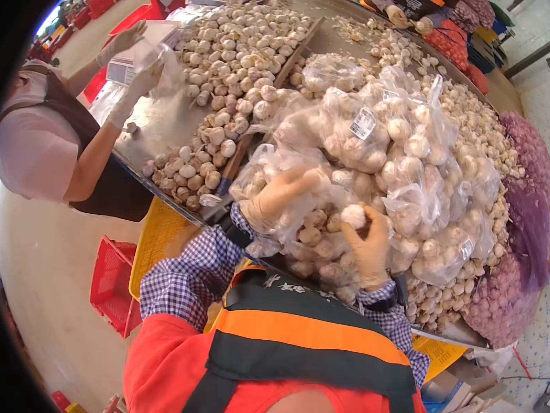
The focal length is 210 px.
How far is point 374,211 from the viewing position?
1.194 feet

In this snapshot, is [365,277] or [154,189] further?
[154,189]

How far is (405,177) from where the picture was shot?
1.106 feet

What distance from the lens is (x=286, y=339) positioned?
205 mm

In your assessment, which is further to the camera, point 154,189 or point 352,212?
point 154,189

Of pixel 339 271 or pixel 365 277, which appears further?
pixel 339 271

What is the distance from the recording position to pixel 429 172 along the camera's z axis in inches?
13.26

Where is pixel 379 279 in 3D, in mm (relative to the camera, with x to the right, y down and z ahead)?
(185, 135, 332)

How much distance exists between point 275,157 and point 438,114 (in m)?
0.37

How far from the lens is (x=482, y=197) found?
0.32 m

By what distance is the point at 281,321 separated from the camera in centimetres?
22.5

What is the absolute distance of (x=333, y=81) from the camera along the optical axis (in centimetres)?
52.1

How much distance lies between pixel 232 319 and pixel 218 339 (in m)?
0.04

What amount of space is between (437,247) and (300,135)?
386 millimetres

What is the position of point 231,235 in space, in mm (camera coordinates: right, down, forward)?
(-73, 49, 347)

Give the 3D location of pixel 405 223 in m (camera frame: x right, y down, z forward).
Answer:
(0.265, 0.035, 0.373)

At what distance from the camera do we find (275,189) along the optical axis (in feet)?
1.11

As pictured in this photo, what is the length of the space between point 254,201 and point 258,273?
0.23m

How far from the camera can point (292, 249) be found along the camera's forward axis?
438 millimetres

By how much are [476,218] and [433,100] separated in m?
0.31

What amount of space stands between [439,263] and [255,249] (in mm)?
412
